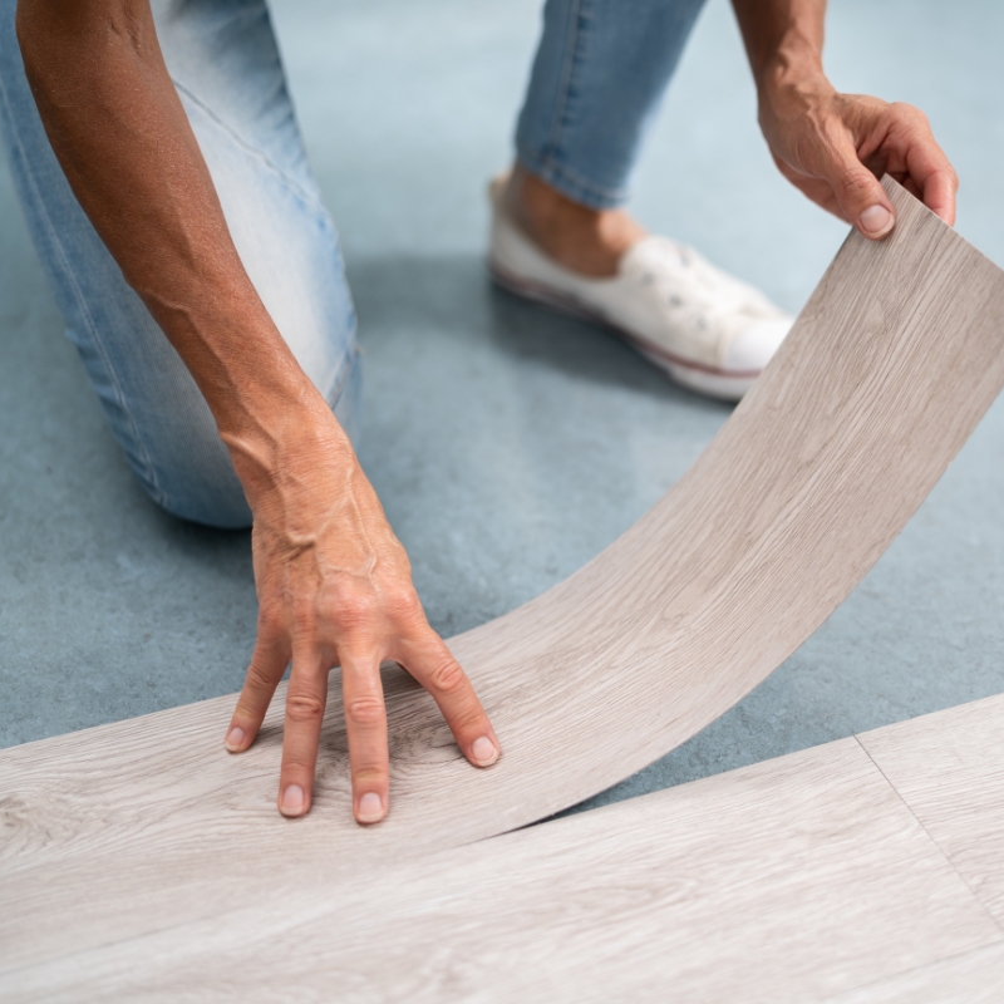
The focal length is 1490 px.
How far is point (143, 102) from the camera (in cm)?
77.1
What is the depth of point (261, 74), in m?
0.996
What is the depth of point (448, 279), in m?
1.224
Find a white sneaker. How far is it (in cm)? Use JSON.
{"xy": [651, 306], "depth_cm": 111.3}
